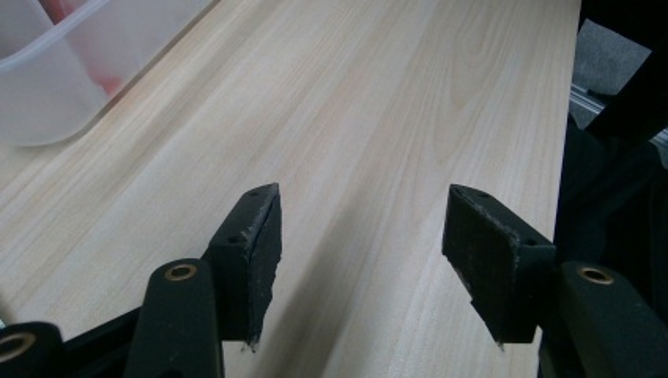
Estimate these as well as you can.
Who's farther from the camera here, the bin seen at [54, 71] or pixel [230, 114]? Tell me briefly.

For the bin seen at [54, 71] versus pixel [230, 114], the deeper object is pixel [230, 114].

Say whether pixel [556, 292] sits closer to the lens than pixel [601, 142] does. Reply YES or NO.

YES

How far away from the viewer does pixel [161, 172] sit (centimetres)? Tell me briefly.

The distance between the lens and pixel [161, 172] is 14.8 centimetres.

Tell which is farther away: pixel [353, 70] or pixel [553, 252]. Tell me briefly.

Between pixel [553, 252] and pixel [353, 70], the one that lies farther from the camera is pixel [353, 70].

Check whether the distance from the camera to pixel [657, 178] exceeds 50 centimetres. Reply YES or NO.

NO

